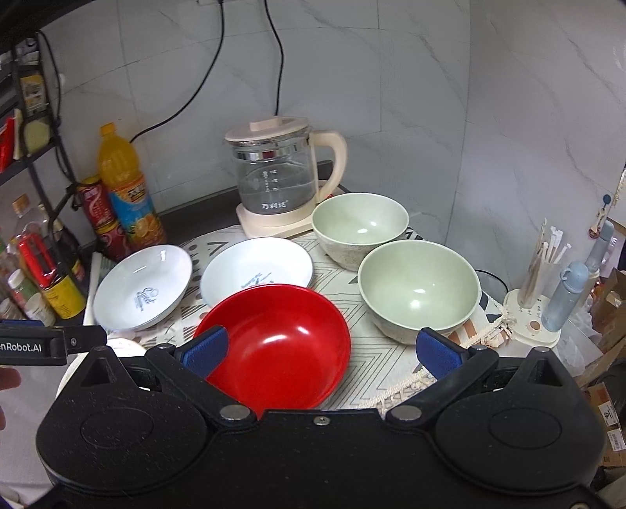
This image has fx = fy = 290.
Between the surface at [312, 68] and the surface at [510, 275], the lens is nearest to the surface at [312, 68].
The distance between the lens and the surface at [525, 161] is 28.3 in.
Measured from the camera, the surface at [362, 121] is 27.5 in away.
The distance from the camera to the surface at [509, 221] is 33.9 in.
